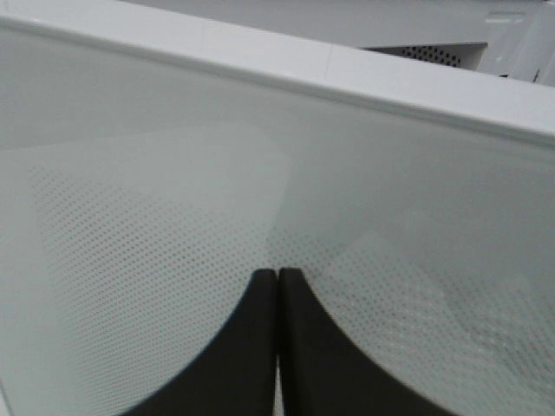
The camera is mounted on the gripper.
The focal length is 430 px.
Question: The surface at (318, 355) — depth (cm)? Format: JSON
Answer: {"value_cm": 7.6}

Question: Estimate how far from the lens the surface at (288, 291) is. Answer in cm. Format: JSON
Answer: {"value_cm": 10.1}

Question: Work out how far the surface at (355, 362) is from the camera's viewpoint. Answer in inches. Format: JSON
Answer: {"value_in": 2.9}

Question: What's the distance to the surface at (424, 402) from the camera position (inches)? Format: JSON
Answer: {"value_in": 2.4}

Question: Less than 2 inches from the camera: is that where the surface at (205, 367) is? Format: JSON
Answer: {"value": false}

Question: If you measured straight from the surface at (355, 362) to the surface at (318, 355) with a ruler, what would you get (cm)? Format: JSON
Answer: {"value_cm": 0.6}

